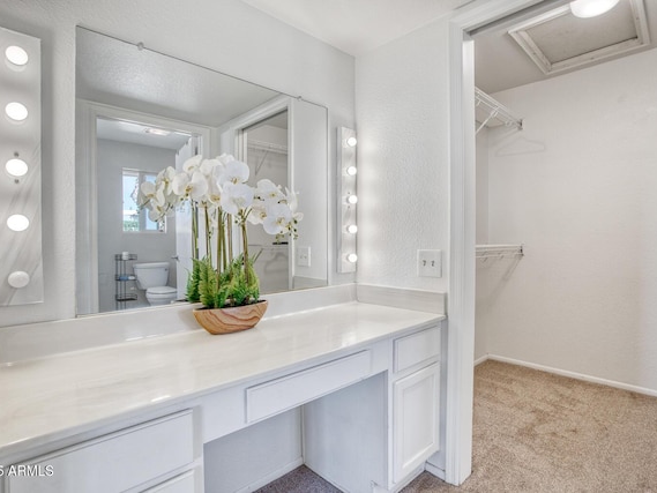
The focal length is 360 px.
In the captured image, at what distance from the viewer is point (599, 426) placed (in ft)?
6.75

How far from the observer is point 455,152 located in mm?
1605

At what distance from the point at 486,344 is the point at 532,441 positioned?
1.36m

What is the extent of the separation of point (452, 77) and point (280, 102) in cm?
79

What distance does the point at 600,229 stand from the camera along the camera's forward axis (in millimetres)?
2602

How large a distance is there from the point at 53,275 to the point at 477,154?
119 inches

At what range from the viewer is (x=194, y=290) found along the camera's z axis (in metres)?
1.44

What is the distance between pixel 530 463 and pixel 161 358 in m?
1.77

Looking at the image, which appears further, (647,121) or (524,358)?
(524,358)

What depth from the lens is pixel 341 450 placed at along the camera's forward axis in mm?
1609

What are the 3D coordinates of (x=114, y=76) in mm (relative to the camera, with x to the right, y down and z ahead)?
(-739, -588, 1284)

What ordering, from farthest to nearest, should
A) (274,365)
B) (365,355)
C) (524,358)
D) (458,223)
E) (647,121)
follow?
1. (524,358)
2. (647,121)
3. (458,223)
4. (365,355)
5. (274,365)

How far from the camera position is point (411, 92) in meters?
1.78

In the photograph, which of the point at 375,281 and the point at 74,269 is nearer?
the point at 74,269

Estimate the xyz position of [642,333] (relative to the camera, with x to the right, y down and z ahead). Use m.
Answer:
(2.19, 0.60, 2.45)

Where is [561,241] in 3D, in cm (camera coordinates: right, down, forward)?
(184, -4, 280)

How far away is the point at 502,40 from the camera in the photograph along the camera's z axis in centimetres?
221

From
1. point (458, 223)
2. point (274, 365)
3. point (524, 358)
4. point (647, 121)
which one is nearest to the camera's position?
point (274, 365)

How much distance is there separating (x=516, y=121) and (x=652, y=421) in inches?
89.0

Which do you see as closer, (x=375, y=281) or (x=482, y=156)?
(x=375, y=281)

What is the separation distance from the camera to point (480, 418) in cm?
220

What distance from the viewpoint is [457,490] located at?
1578 mm

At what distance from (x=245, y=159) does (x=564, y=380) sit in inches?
111
